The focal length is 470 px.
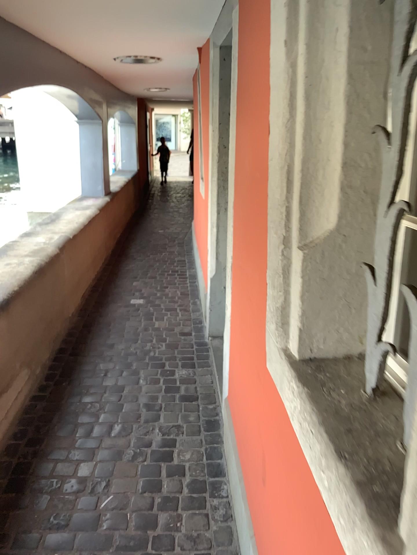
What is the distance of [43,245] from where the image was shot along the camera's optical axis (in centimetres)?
331

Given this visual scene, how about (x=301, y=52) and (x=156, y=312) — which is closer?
(x=301, y=52)

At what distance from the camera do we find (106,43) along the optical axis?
3088 millimetres

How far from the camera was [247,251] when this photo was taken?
1.46 m

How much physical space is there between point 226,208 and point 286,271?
6.38 feet

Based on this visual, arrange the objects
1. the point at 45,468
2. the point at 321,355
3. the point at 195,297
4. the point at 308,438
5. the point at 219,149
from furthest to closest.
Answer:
1. the point at 195,297
2. the point at 219,149
3. the point at 45,468
4. the point at 321,355
5. the point at 308,438

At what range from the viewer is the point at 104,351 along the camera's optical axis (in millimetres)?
3113

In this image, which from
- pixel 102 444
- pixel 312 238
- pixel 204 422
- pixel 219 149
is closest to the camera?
pixel 312 238

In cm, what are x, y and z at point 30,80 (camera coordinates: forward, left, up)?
(275, 104, 113)

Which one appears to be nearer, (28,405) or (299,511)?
(299,511)

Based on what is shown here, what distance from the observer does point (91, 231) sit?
4.35 m

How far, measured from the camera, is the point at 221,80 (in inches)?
108

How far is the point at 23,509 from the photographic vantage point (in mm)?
1843

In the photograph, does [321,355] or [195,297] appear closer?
[321,355]

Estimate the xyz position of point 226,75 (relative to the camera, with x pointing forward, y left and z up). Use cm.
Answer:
(270, -11, 114)

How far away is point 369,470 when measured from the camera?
0.69 m

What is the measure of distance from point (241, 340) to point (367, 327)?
752 millimetres

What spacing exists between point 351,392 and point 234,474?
1071mm

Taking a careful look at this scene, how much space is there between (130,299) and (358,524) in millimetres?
3527

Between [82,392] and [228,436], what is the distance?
897mm

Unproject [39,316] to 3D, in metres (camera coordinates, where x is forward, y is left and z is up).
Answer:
(2.72, 0.98, -0.26)

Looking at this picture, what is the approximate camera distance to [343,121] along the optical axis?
35.0 inches

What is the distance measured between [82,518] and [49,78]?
2677 mm
